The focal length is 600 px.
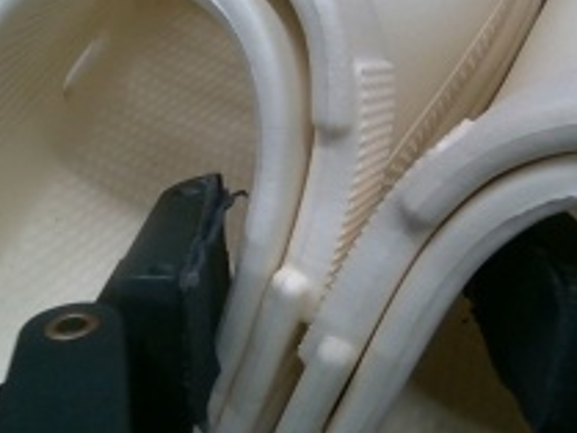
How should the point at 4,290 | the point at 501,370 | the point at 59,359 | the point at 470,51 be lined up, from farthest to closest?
the point at 4,290 → the point at 470,51 → the point at 501,370 → the point at 59,359

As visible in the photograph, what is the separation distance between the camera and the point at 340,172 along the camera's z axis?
3.10 inches

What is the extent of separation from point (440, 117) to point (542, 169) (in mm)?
37

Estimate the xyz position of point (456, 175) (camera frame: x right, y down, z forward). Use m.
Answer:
(0.019, -0.005, 0.068)

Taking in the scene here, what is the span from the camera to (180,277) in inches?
2.79

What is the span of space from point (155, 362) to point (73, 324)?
11 mm

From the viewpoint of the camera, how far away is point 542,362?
73mm

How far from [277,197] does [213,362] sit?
2.3cm

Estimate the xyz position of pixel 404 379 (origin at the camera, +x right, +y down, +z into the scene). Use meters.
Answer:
(0.016, 0.023, 0.084)

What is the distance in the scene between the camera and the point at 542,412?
2.88 inches

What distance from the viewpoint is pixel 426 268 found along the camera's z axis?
0.255 ft

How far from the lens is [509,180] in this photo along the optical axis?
6.6cm

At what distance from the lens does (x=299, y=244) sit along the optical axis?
3.20 inches

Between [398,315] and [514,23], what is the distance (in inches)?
3.41

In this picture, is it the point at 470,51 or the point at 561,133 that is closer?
the point at 561,133

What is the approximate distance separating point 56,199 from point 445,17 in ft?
0.334

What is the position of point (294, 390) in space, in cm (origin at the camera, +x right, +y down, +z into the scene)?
(0.1, 2.5, 8.9)

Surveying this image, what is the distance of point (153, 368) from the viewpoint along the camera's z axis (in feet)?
0.239

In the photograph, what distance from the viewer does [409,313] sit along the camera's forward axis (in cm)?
8.0

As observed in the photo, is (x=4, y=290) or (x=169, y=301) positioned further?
(x=4, y=290)

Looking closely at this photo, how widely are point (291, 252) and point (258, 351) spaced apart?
14mm

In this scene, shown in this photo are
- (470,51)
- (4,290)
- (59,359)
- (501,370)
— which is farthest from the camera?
(4,290)

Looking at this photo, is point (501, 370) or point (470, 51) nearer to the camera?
point (501, 370)
